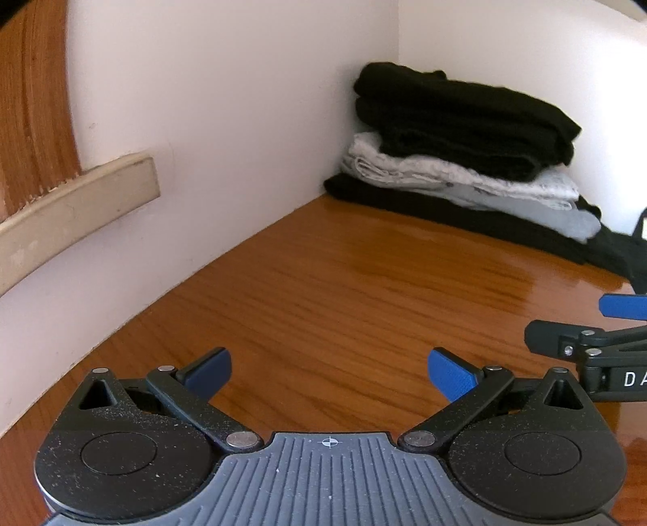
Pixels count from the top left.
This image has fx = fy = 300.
Operator: The wooden table seen at (344, 291) vs the beige ledge seen at (77, 211): how much deeper into the scene is the first?
Robot: About 11.2 cm
Operator: what's the real distance the wooden table seen at (344, 291) to the beige ledge seen at (77, 211)
Robot: About 19.3 cm
Operator: Which is further off, point (358, 60) or point (248, 206)?
Robot: Point (358, 60)
Operator: How far off is point (383, 367) from whoever took this picture?
Robot: About 17.0 cm
Operator: Find the depth of point (425, 426).
Robot: About 6.3 cm
Operator: What's the range from the camera to point (349, 198)?
Robot: About 37.6 cm
